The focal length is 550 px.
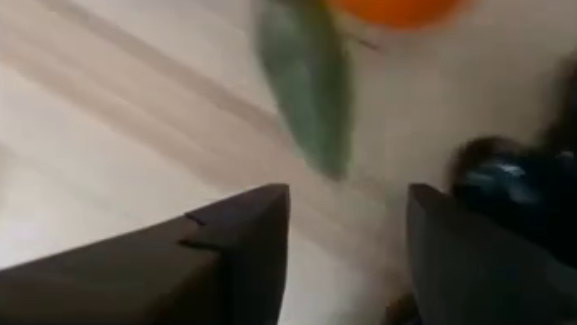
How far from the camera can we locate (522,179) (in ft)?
0.339

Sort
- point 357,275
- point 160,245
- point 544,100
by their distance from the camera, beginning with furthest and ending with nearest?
point 357,275 → point 544,100 → point 160,245

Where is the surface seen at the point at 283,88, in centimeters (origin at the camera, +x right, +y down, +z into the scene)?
(-0.1, -1.7, 12.5)

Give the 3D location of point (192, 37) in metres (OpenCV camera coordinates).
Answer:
(-0.022, -0.029, 0.126)

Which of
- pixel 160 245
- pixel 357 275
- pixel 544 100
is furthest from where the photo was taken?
pixel 357 275

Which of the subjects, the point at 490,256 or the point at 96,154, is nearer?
the point at 490,256

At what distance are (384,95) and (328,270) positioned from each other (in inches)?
1.81

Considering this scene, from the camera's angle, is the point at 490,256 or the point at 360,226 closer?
the point at 490,256

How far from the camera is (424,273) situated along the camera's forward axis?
101mm

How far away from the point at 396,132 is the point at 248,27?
41mm

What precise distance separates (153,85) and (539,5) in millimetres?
89

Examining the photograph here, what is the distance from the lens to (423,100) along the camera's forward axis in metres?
0.120

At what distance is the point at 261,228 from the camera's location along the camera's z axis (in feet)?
0.280

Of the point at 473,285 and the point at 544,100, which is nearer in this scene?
the point at 473,285

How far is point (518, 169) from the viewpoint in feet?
0.342

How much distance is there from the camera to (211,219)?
84 mm

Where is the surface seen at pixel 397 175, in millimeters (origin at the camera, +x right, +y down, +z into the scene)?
(25, 3, 126)

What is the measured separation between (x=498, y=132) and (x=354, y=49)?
0.037 meters

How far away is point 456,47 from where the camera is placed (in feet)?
0.377

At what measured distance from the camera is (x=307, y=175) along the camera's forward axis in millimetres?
131

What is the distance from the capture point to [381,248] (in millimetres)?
133

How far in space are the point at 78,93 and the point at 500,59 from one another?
101mm

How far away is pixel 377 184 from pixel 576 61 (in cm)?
5.0
